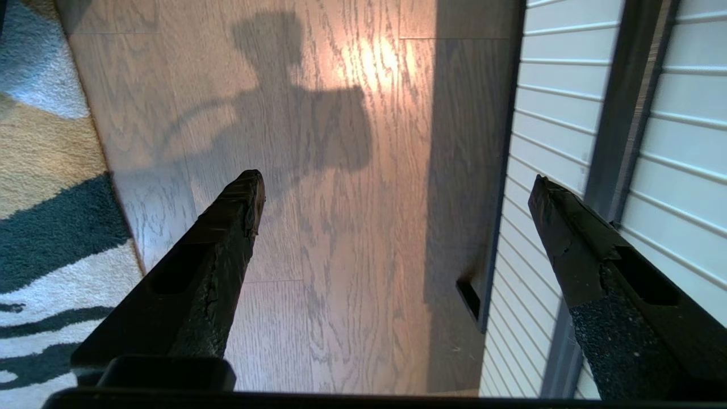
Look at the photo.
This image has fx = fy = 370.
1. how far away is the rug from the camera in this shot
Use mm. Tell me briefly.
I'd estimate 453 mm.
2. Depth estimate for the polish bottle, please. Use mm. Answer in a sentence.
I'd need a view that shows the polish bottle, and this one doesn't.
3. Less than 100 mm between the lens and point (530,275)?
no
4. Work out how far point (398,342) is from the camera's viewpoint. Use mm. Tell me briefly.
It's roughly 584 mm from the lens.
